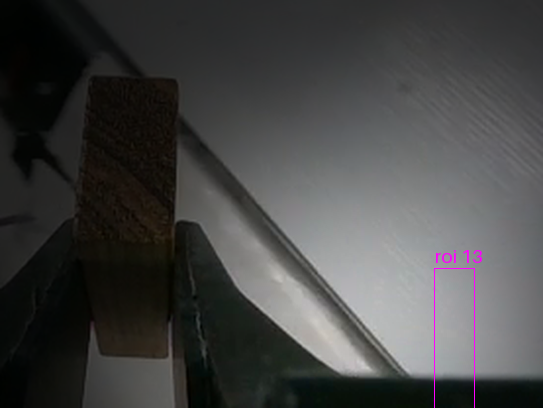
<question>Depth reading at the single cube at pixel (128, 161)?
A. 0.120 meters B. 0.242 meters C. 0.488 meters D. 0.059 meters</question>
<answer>A</answer>
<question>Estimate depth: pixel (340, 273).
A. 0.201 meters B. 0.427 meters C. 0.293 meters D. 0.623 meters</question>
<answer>B</answer>
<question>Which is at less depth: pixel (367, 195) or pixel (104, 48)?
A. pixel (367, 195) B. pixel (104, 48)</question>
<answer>A</answer>
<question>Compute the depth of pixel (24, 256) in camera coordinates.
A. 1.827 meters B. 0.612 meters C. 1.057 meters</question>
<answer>B</answer>
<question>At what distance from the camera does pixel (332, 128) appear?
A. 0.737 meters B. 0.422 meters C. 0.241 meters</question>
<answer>B</answer>
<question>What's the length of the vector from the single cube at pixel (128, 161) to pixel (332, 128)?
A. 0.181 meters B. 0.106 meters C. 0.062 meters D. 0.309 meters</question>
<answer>D</answer>
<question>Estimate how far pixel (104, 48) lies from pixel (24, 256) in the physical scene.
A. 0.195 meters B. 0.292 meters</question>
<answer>A</answer>
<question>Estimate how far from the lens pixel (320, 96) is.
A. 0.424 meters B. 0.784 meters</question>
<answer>A</answer>
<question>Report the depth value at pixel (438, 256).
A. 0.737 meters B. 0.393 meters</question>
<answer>B</answer>
